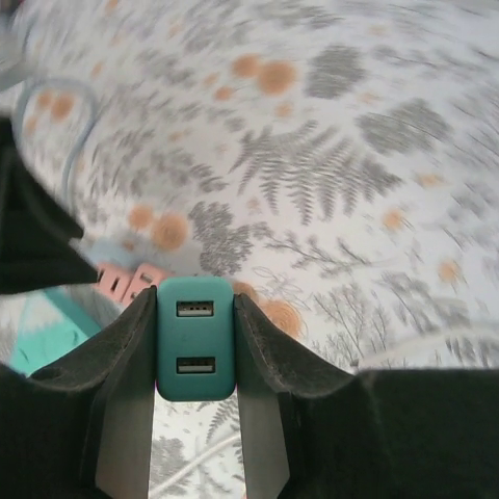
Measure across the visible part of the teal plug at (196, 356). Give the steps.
Actual size: about 3.9 cm
Opposite edges: (196, 278), (196, 400)
Size in the image = 400 - 278 = 122 px
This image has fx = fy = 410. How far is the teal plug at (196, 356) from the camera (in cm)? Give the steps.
Depth = focal length * actual size / size in the image = 410 * 3.9 / 122 = 13.1 cm
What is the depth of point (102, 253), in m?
0.458
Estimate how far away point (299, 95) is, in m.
0.407
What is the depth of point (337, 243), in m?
0.355
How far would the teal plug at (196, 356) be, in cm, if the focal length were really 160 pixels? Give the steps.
Depth = focal length * actual size / size in the image = 160 * 3.9 / 122 = 5.1 cm
